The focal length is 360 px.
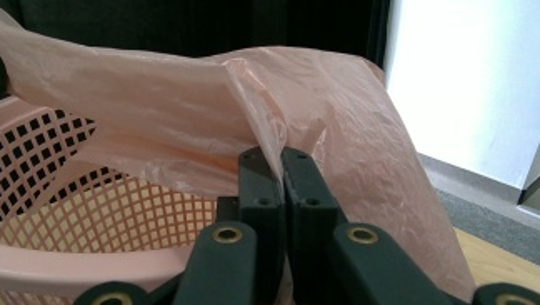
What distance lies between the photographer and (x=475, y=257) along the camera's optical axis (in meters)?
0.478

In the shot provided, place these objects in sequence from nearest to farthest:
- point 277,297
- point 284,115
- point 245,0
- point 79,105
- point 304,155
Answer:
1. point 277,297
2. point 304,155
3. point 284,115
4. point 79,105
5. point 245,0

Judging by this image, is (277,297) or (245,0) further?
(245,0)

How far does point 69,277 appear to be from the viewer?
8.5 centimetres

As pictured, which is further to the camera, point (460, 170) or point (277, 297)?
point (460, 170)

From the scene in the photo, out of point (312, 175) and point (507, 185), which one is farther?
point (507, 185)

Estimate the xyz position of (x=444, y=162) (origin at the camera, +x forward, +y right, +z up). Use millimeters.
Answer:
(1846, 848, -50)

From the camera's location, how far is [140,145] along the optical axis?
15.8 cm

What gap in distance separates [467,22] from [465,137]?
509 millimetres

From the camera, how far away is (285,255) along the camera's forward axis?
0.084 meters

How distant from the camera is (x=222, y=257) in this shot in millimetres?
63

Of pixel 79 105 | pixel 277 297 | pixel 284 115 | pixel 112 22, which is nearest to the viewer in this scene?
pixel 277 297

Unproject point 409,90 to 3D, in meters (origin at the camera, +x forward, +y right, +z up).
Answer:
(1.865, 0.687, 0.306)

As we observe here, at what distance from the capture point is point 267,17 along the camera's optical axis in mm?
1549

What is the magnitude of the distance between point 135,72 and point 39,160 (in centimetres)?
19.1

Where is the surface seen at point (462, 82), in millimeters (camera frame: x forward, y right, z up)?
(1673, 846, 309)

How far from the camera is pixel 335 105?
149mm

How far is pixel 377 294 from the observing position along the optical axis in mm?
56

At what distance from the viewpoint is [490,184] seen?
1719 millimetres

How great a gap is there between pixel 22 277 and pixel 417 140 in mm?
2007

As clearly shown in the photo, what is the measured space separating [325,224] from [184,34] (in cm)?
139.6

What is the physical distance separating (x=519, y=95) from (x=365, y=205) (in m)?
1.720

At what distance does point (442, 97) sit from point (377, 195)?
1.809 metres
